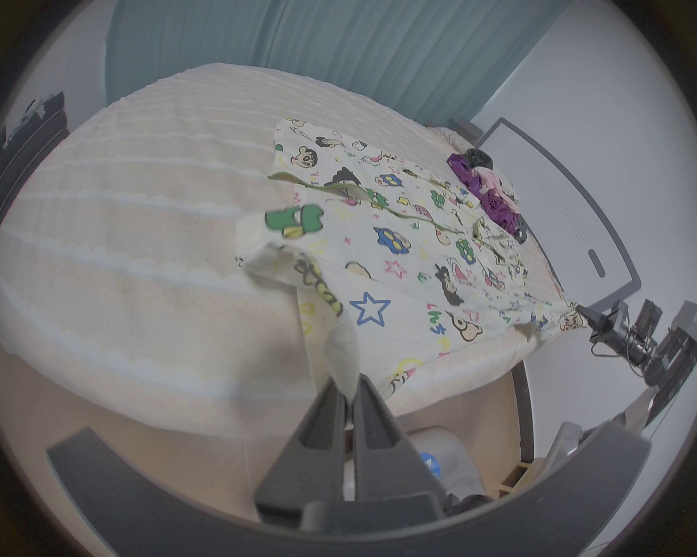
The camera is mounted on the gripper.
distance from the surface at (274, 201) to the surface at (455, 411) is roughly 97 centimetres
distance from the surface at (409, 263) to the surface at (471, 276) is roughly 13 centimetres
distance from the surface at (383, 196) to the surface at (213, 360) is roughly 28 centimetres
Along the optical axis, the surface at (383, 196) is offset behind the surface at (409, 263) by 7 centimetres.
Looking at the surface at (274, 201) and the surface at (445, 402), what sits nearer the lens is the surface at (274, 201).
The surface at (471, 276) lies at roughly 26 centimetres from the camera.
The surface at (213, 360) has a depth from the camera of 11 centimetres.
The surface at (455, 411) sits 64 centimetres from the camera.
